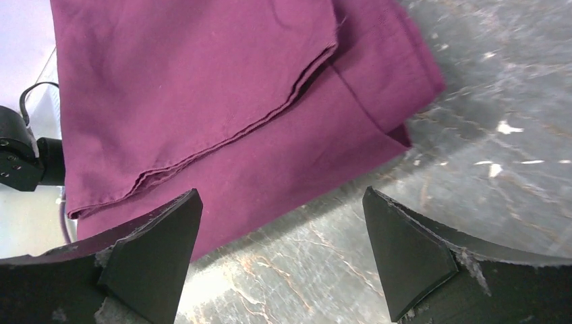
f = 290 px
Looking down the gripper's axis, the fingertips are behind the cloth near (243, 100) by 0.069 meters.
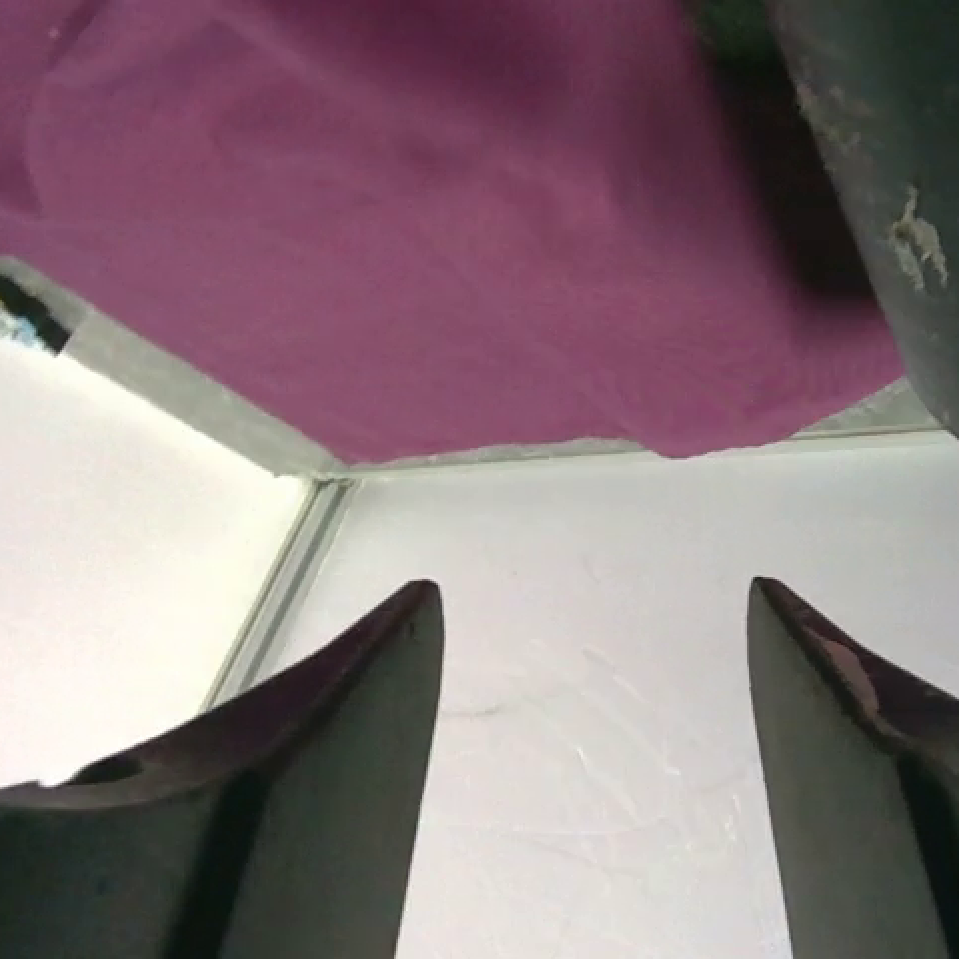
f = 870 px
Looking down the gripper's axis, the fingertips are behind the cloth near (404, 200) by 0.205 meters.
